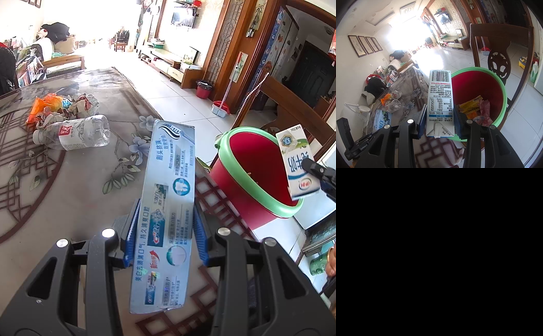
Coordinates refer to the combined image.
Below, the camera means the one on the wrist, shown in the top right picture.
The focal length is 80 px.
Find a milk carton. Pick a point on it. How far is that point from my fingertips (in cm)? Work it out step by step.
Where the fingertips would meet: at (440, 109), depth ≈ 12.9 cm
Milk carton: at (440, 101), depth ≈ 10.9 cm
Ahead = object depth − fingertip depth = 10.9 − 12.9 = -2.0 cm
Right of the fingertips ≈ 0.0 cm
Down from the fingertips ≈ -1.7 cm
Total distance = √(ahead² + right² + down²) = √((-2.0)² + 0.0² + (-1.7)²) = 2.6 cm
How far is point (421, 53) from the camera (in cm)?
437.1
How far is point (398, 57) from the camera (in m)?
2.91
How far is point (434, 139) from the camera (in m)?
0.20
